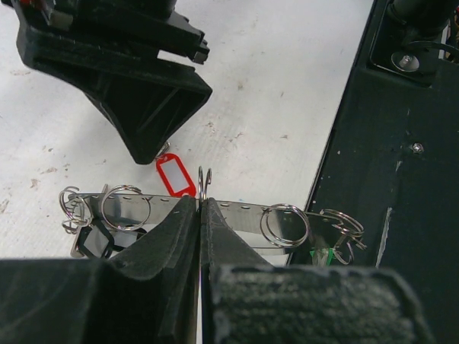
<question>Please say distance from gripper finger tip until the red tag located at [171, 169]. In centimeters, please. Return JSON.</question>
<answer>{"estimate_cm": 14.2}</answer>
